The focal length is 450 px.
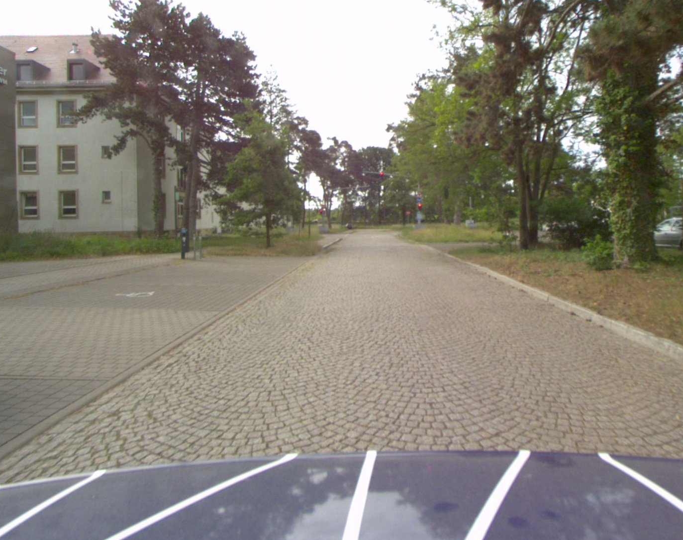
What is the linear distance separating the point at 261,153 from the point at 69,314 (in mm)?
16484

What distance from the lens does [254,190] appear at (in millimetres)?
23316

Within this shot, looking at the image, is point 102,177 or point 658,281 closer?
point 658,281

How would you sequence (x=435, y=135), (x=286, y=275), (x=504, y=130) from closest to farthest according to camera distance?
(x=504, y=130)
(x=286, y=275)
(x=435, y=135)

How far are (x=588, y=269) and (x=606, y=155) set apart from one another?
2580mm

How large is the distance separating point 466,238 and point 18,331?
2802 centimetres

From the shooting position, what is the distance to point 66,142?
35.2 m

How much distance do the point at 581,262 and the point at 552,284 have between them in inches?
89.1

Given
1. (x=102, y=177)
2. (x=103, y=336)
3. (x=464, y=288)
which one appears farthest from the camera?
(x=102, y=177)

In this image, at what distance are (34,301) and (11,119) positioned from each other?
17.7 meters

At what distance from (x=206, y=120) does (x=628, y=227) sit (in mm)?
26587

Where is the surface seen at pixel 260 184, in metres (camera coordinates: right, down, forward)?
(-4.05, -4.43, 23.32)

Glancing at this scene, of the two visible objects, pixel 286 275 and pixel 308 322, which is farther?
pixel 286 275

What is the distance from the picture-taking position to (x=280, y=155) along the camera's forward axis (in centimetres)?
2344

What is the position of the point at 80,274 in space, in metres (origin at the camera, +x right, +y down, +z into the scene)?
(-8.18, 0.09, 15.12)

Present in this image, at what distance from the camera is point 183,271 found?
16.4 meters

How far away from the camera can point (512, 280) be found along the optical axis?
36.4 feet

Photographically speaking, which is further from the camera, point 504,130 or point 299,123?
point 299,123

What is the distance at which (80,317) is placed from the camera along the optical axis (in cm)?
884

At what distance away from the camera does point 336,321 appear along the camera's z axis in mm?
7776

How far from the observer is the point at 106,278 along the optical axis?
47.1ft

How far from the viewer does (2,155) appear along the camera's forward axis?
22.6 metres

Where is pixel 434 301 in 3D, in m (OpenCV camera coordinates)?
(1.90, 0.62, 9.03)
